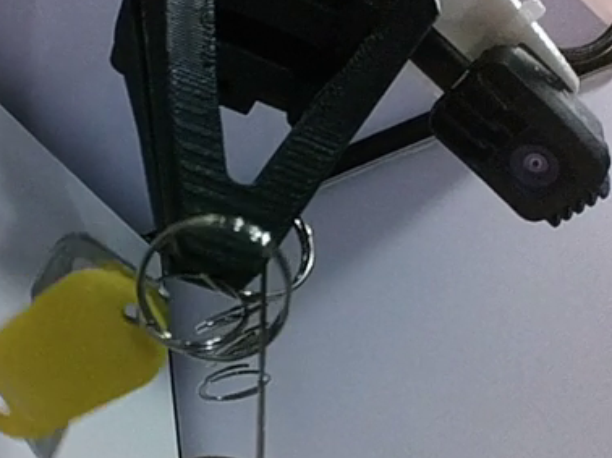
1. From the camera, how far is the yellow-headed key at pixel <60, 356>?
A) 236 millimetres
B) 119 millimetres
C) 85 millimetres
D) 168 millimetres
C)
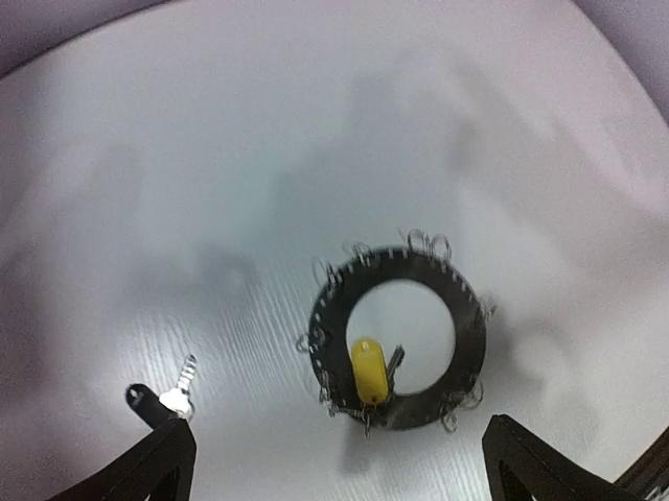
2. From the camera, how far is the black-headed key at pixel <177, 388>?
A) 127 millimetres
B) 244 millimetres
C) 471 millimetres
B)
